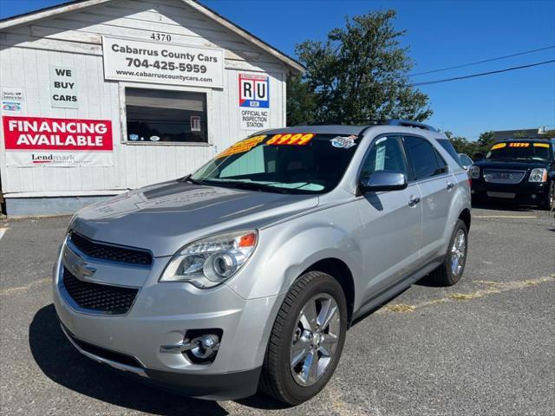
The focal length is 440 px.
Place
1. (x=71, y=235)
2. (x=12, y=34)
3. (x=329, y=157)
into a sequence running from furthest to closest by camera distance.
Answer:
(x=12, y=34) → (x=329, y=157) → (x=71, y=235)

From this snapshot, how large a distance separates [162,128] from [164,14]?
8.19 feet

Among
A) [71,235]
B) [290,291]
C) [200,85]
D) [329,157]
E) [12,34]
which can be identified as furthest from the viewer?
[200,85]

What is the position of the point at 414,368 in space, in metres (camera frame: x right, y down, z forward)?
(0.98, 1.15, 3.12)

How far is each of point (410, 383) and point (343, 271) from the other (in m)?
0.87

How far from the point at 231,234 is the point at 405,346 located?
1927 millimetres

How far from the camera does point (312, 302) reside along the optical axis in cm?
261

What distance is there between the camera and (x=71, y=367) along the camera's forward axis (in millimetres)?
3047

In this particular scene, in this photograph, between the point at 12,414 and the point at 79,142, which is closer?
the point at 12,414

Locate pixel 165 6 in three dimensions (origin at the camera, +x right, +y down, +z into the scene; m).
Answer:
(-2.48, -4.45, 9.62)

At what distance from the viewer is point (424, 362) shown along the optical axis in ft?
10.5

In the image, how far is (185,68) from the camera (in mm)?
9844

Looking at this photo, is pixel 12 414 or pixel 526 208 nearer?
pixel 12 414

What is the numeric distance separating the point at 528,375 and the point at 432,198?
171 cm

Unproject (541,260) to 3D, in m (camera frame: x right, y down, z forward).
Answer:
(3.74, 0.74, 6.18)

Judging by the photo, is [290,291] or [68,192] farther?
[68,192]

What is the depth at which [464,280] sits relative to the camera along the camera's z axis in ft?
17.1

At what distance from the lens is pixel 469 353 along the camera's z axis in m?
3.37

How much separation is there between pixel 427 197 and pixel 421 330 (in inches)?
47.6

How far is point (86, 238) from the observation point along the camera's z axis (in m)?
2.62

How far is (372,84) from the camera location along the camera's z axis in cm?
3266

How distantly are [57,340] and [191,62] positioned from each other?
7762mm

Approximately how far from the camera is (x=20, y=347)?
10.9 ft
